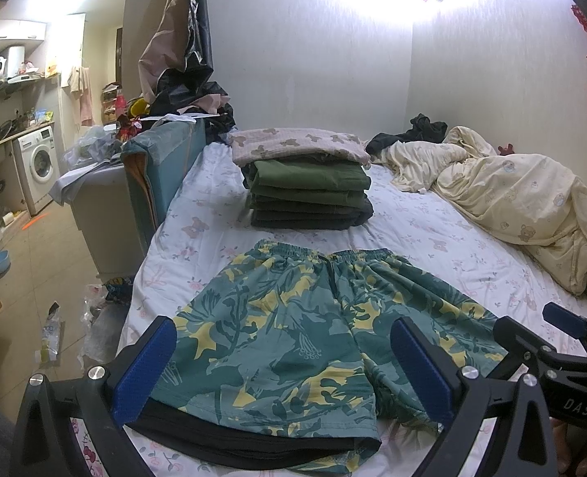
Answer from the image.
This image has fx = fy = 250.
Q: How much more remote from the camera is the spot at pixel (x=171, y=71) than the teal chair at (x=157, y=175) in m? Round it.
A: 0.42 m
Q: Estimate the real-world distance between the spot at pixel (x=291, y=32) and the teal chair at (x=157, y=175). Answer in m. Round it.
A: 1.51 m
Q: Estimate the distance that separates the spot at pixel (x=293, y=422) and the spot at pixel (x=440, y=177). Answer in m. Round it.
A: 1.02 m
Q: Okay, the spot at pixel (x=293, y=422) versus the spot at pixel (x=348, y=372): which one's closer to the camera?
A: the spot at pixel (x=293, y=422)
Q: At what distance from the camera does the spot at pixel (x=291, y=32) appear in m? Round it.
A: 1.28 m
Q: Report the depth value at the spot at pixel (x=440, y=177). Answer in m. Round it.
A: 0.90 m
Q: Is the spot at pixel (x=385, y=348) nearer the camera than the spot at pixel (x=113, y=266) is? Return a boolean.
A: true
